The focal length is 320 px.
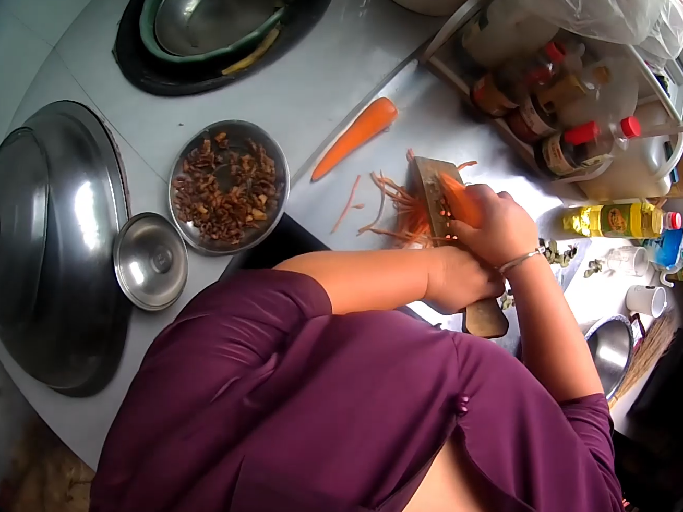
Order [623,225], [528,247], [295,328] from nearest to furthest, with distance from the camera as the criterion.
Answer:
[295,328]
[528,247]
[623,225]

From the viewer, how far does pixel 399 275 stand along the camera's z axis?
33.5 cm

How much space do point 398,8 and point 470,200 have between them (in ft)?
1.362

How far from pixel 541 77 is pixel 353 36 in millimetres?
337

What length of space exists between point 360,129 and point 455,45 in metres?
0.253

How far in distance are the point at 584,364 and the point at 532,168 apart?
448 mm

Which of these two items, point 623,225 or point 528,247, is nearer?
point 528,247

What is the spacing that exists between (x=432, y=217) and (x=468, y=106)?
293mm

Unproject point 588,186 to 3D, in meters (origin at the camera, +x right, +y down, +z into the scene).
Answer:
(0.528, -0.153, 0.535)

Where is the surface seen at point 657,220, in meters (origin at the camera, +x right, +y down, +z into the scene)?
(0.608, -0.067, 0.397)

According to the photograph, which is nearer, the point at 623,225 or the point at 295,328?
the point at 295,328

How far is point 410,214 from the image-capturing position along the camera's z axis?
1.806 feet

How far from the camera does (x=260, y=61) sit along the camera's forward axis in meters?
0.478

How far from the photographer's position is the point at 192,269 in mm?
481

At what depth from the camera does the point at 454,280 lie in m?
0.360

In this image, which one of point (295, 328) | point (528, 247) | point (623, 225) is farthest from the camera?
point (623, 225)

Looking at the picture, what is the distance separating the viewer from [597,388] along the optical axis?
27.1cm

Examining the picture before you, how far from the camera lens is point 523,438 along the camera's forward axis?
0.187 metres

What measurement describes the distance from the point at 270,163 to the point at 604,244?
77.7cm

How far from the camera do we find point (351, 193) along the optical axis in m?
0.550

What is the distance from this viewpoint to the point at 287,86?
48.3 centimetres

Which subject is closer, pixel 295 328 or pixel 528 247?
pixel 295 328

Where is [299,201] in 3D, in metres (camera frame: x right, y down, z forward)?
(-0.072, -0.090, 0.536)
